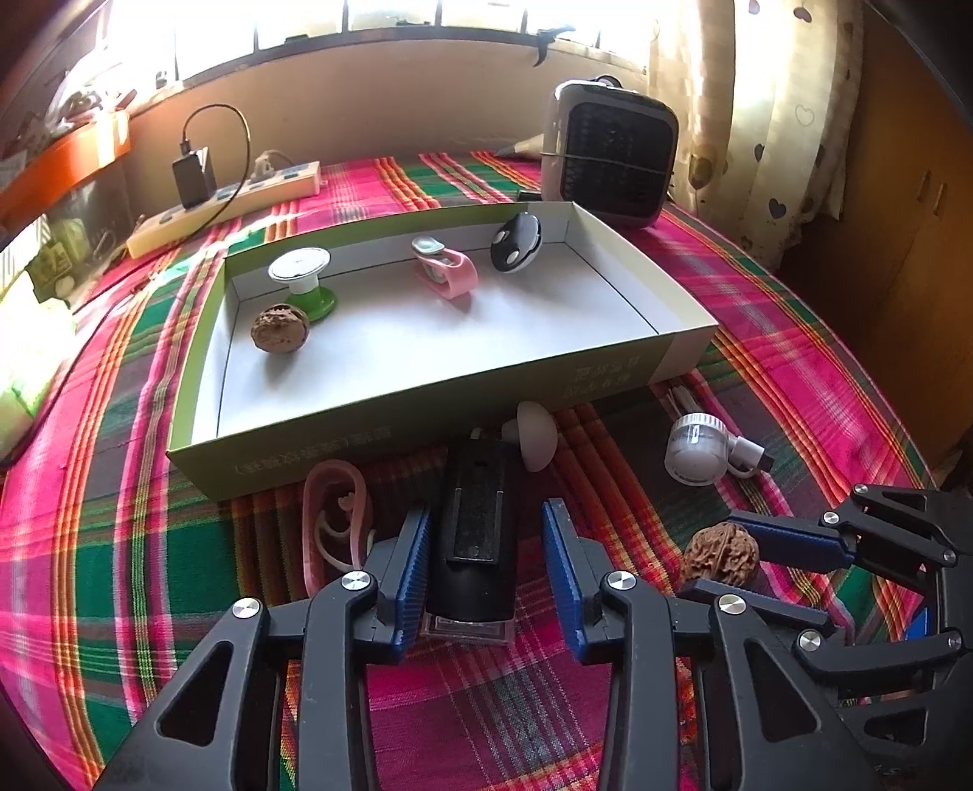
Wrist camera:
With respect to the pink clip, where is the pale dome in depth from the camera: farther or closer?
A: closer
B: farther
A
Across the image, toward the black boxy gadget, which way does the green-footed white spool need to go? Left or right?
A: right
B: left
A
Compared to the pale dome, does the green-footed white spool lie to the left or the right in this wrist-camera image?
A: right
B: left
B
Hey, the place where the pale dome at (536, 435) is: how would the shallow cardboard tray at (425, 414) have to move to get there, in the camera's left/right, up/down and forward/back?
A: 38 millimetres right, then 7 millimetres down, then 2 millimetres forward
B: 38 millimetres left, then 7 millimetres down, then 2 millimetres forward
A
